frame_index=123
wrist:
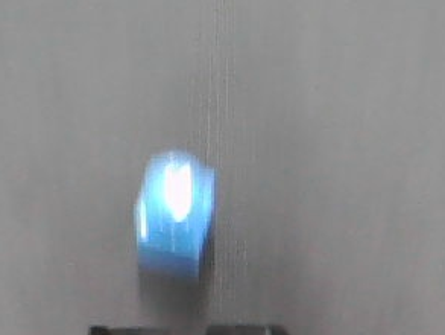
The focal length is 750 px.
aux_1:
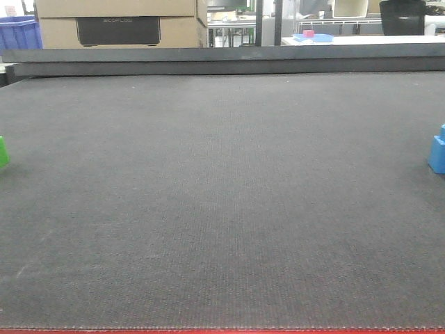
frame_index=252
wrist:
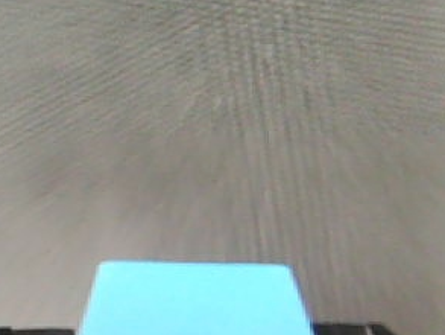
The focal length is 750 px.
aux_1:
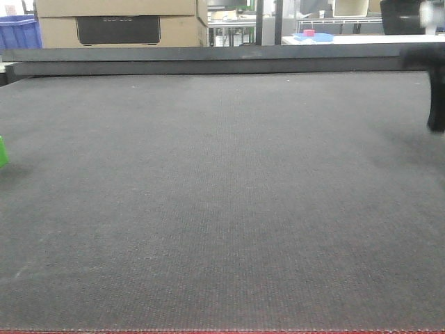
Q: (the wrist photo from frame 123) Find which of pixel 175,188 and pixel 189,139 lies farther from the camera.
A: pixel 189,139
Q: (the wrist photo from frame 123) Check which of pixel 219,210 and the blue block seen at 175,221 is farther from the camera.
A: pixel 219,210
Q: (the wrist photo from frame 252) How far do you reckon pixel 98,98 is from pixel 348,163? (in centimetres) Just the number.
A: 6.0
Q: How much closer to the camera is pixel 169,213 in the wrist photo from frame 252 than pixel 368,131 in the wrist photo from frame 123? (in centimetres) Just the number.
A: 24.4
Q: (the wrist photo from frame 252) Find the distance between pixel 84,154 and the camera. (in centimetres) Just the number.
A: 15.5
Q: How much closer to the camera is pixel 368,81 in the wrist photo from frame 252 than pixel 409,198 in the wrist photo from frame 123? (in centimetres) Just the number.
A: 22.6
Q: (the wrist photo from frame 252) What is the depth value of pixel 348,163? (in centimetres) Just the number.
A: 17.5
